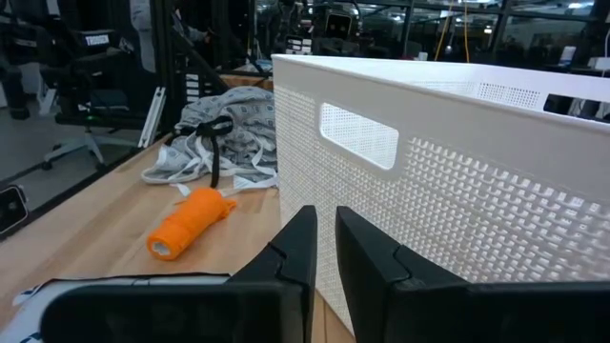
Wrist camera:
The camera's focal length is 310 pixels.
Judging from the image, how far is point column 27, row 151 from point column 485, row 150 in meters?

3.810 m

How far away does point column 344, row 27 sit from the point where this was shot in meters?

0.553 m

How far away does point column 562, row 183 sit from the point where this was shot in meters?

0.106 m

How much distance separates the camera from point column 485, row 150 in meters?

0.126 m

